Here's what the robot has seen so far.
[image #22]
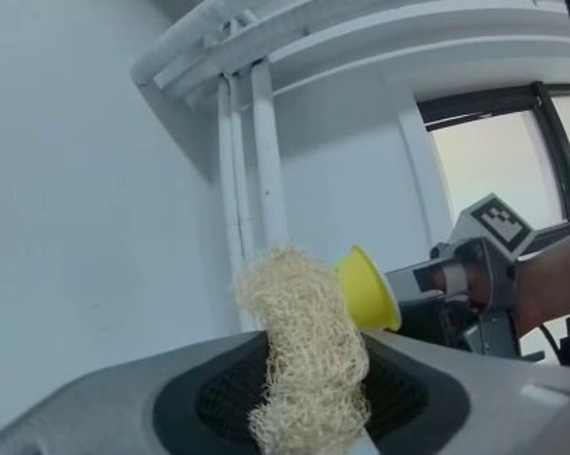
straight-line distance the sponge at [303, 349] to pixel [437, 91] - 139.4 cm
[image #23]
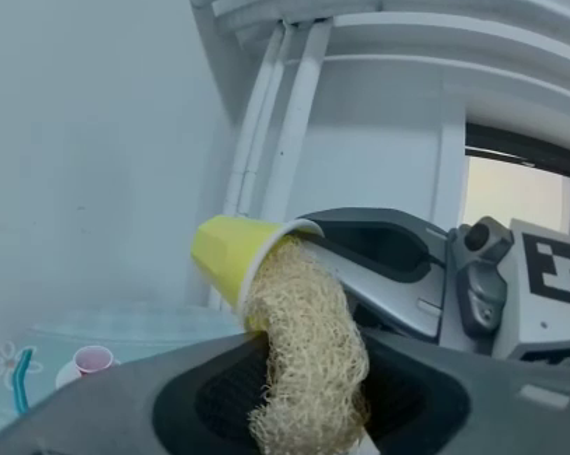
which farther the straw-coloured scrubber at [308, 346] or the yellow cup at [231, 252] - The yellow cup
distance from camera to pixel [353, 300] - 10.1 cm
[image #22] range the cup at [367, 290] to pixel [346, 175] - 86.1 cm
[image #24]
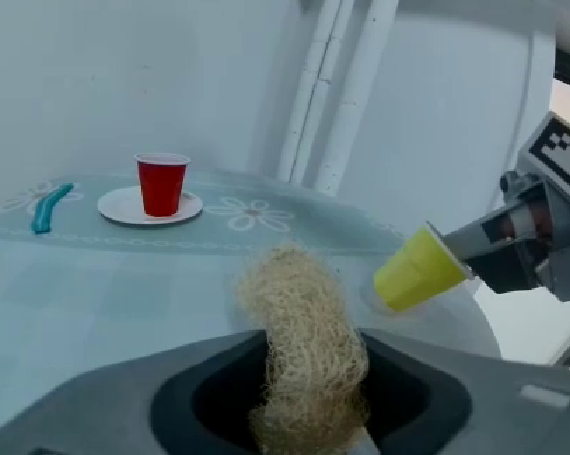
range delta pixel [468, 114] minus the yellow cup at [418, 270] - 39.6 cm
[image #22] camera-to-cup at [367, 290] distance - 12.8 cm
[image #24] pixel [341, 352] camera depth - 7.7 cm
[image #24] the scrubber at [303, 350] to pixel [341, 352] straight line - 1.6 cm
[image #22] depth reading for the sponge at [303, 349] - 9.5 cm
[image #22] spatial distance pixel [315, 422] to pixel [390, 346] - 5.1 cm
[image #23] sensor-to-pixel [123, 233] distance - 75.1 cm
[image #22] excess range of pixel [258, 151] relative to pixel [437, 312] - 67.3 cm
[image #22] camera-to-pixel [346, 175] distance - 91.2 cm
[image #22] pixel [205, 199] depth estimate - 119.1 cm
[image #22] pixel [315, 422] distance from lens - 7.8 cm
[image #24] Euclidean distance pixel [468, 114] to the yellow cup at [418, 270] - 82.9 cm
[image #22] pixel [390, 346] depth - 7.9 cm
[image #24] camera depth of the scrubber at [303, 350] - 7.8 cm
